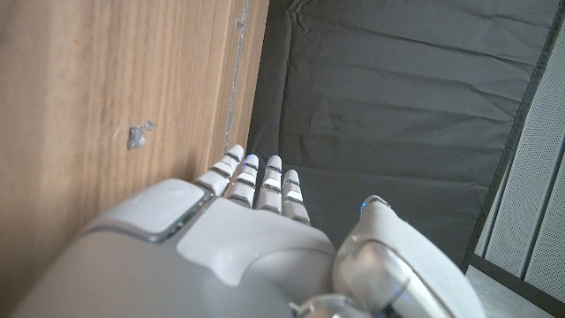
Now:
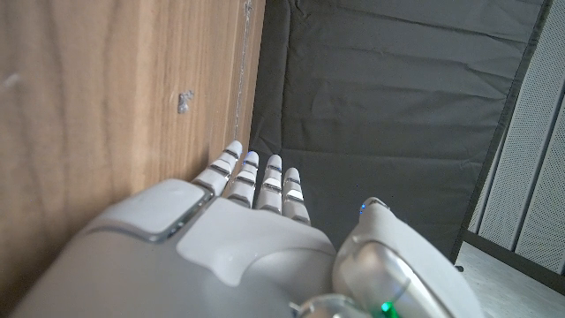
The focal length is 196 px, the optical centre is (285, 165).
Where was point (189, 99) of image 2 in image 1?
[147, 131]
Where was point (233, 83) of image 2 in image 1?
[220, 102]
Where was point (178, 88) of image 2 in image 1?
[128, 122]
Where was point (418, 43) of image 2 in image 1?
[421, 62]
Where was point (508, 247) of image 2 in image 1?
[517, 275]
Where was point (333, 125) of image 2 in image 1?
[332, 142]
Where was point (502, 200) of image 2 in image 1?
[510, 224]
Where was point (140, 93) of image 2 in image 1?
[54, 139]
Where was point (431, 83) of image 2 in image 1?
[434, 103]
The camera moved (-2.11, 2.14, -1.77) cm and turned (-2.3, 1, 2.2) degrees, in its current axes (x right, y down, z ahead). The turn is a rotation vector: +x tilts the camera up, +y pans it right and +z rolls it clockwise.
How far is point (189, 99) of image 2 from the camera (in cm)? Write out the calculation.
In image 1: (147, 131)
Lens distortion: small
With the camera's turn undone = (147, 131) rotated by (2.3, -1, -2.2) degrees = (139, 128)
Parallax in x = 139 - 189 = -50 px
Pixels from centre = 139 - 285 = -146 px
Depth = (focal length * move right - pixels from centre * move ahead) / parallax = (196 * (-2.11) - (-146) * (-1.77)) / (-50) = (-413.56 - 258.42) / (-50) = -671.98 / (-50) = 13.4 cm
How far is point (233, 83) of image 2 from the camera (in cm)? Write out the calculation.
In image 1: (220, 102)
Lens distortion: small, but non-square pixels can throw off triangulation
Depth by eye ≈ 27.4 cm
